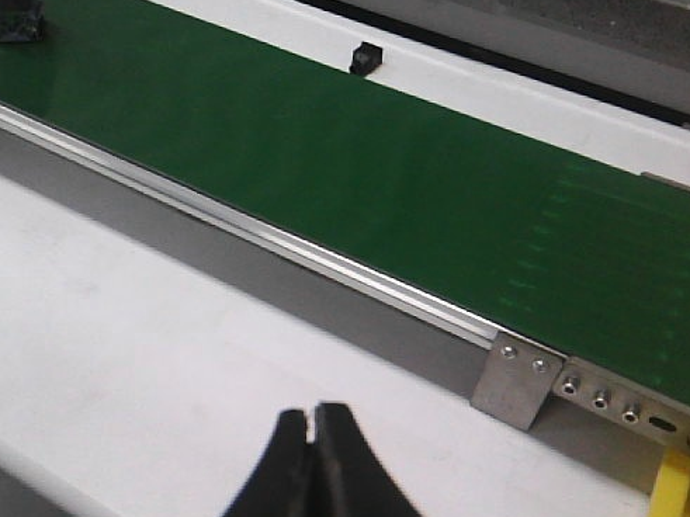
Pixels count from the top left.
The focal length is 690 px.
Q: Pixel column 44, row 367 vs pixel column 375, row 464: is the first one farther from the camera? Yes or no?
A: Yes
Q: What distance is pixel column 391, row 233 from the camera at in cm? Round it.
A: 38 cm
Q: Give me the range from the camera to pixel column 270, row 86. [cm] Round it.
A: 46 cm
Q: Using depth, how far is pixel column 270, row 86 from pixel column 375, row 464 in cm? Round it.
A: 40 cm
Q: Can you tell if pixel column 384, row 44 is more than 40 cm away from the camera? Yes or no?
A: Yes
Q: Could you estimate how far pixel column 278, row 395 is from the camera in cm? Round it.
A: 38 cm
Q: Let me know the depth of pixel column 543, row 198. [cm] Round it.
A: 40 cm
